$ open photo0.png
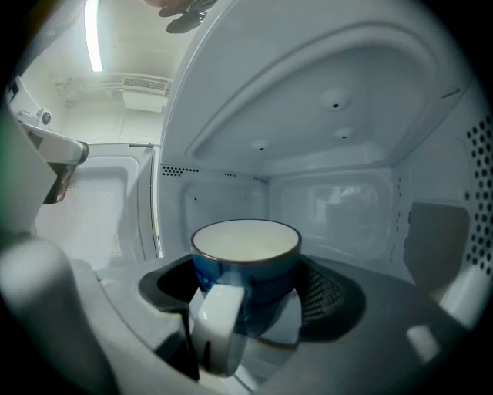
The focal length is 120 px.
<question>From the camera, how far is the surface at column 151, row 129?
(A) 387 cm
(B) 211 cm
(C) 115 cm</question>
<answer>(B)</answer>
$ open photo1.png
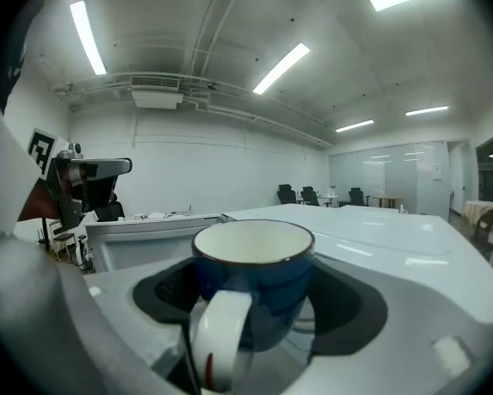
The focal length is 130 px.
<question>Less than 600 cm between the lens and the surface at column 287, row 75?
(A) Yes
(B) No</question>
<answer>(A)</answer>
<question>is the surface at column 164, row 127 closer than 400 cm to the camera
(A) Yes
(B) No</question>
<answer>(A)</answer>
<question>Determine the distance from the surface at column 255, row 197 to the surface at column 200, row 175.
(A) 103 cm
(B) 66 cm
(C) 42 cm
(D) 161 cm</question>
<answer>(D)</answer>
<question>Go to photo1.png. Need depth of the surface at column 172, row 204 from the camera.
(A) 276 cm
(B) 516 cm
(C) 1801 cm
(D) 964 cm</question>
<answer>(A)</answer>
